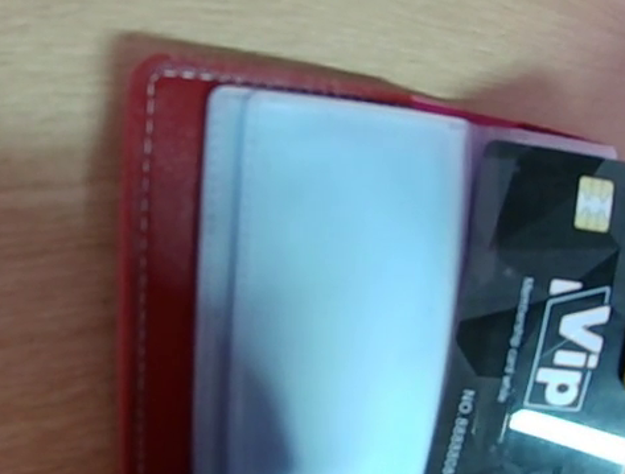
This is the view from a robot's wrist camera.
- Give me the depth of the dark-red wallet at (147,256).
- 8.4 cm.
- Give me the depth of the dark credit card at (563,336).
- 11.6 cm.
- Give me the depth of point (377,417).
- 11.1 cm.
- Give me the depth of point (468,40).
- 12.7 cm.
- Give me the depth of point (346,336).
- 10.2 cm.
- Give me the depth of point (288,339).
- 9.5 cm.
